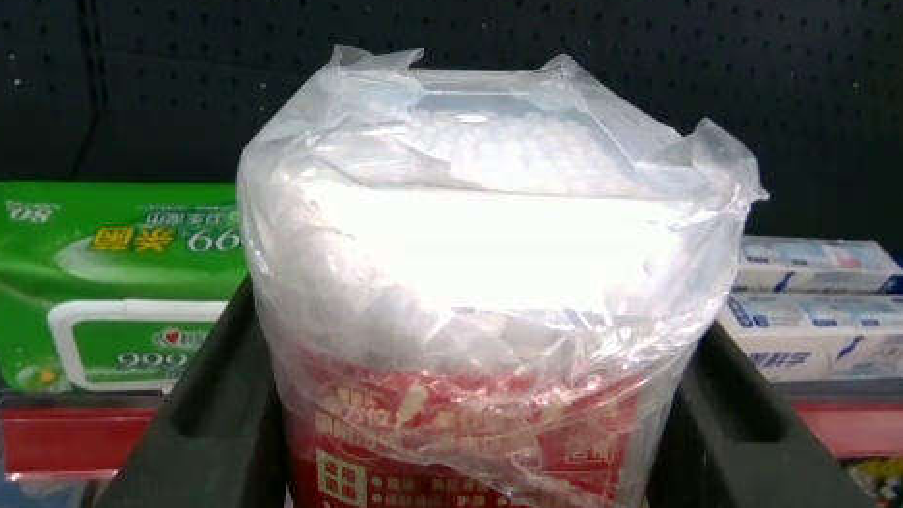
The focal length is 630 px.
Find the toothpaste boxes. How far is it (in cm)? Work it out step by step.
Position in the image: (869, 311)
Opposite edges: (848, 294), (848, 379)
Apparent size = 379 - 294 = 85 px
Physical size ≈ 6.2 cm
Distance from the camera = focal length × physical size / apparent size = 630 × 6.2 / 85 = 46.0 cm
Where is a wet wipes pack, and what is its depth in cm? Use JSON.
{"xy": [76, 290], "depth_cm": 25.1}
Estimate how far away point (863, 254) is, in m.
0.49
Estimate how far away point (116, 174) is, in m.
0.46
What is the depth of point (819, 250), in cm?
47.7
